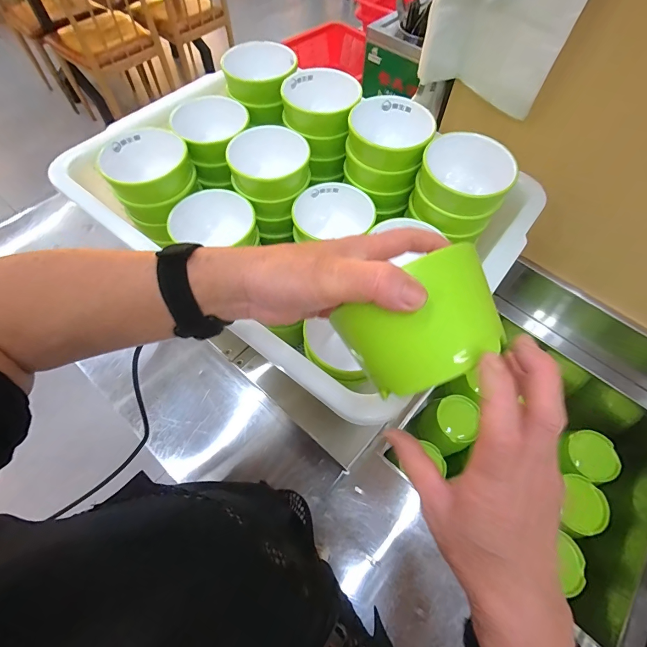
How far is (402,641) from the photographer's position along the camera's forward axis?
446mm

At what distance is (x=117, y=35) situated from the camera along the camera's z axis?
5.724 feet

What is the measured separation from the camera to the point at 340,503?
0.51 meters

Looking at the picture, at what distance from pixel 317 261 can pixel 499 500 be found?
0.17m

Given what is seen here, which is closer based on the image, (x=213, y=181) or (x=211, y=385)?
(x=213, y=181)

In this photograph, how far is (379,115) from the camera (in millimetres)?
485

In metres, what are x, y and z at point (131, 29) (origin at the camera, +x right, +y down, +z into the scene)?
(-0.961, -1.471, 1.769)

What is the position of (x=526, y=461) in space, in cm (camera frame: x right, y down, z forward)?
(11.5, 7.8, 20.0)

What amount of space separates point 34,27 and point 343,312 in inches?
109.20

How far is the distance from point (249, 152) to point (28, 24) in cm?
243.2

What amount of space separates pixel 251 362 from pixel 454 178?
36.8 centimetres

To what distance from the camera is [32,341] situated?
0.25 meters

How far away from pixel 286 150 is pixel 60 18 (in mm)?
2268

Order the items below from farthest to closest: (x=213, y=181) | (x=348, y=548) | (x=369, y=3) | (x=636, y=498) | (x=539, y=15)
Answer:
1. (x=369, y=3)
2. (x=636, y=498)
3. (x=213, y=181)
4. (x=348, y=548)
5. (x=539, y=15)

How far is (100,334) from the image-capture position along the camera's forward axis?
0.25 metres

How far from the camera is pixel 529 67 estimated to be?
417 mm

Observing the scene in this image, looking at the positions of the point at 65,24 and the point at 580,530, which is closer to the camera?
the point at 580,530

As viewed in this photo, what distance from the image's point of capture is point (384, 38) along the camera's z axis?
771mm

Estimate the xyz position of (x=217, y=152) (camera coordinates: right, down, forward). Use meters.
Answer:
(-0.150, -0.243, 0.502)

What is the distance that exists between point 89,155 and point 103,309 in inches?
14.56

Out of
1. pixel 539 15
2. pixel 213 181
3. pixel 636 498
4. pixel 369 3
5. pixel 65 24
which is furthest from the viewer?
pixel 65 24

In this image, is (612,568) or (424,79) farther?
(612,568)

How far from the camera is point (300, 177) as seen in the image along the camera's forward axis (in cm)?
46.5
